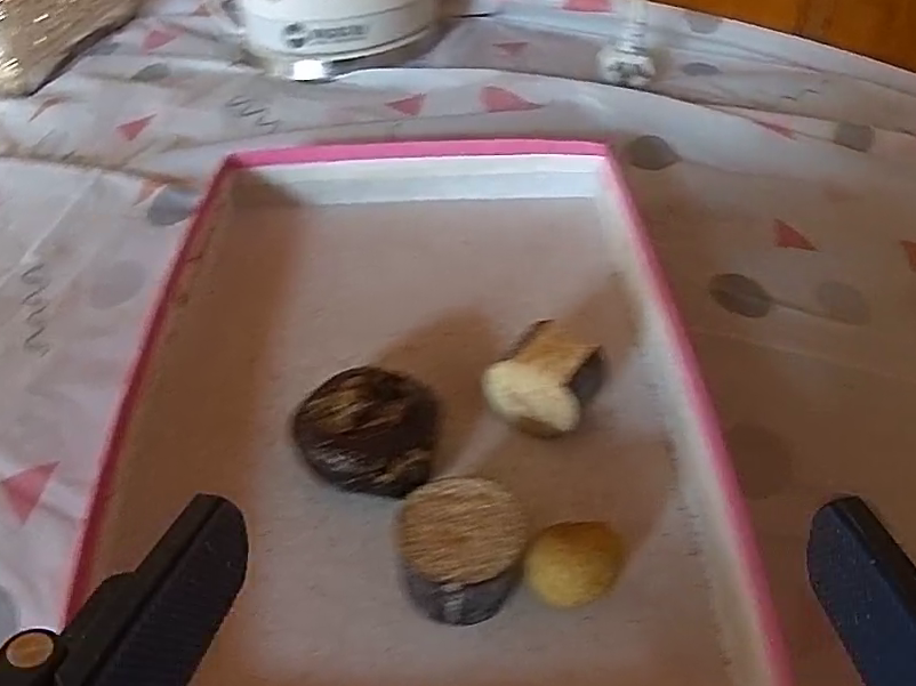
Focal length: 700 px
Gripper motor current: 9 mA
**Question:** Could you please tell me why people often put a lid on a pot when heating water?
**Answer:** A lid keeps the heat in, so the water boils sooner.

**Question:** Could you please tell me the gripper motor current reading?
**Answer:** 9 mA

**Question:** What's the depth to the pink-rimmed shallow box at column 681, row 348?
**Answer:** approximately 23.1 cm

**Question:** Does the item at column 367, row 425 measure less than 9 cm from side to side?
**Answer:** yes

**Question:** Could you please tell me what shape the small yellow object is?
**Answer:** It looks round, like a small ball.

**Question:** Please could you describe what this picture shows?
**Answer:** A shallow box with a pink rim sits on a patterned tablecloth and holds four small brown, yellow and cream-coloured objects, with two dark gripper fingers at the lower edges.

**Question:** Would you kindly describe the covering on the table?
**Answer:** The table is covered with a pale cloth printed with triangles, dots and squiggles.

